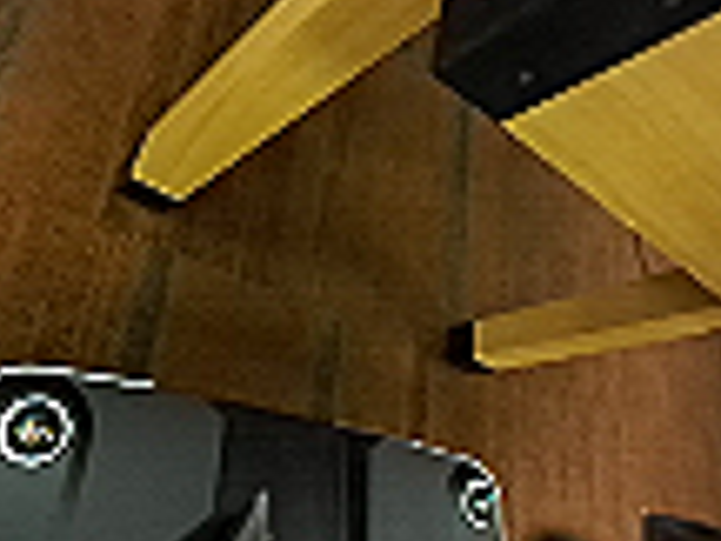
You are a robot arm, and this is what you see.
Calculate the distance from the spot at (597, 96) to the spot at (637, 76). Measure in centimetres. 2.0
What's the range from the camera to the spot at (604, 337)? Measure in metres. 0.992
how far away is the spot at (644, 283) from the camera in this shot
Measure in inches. 37.8
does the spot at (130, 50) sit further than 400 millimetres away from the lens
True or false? True.
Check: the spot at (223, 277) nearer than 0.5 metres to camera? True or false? False.
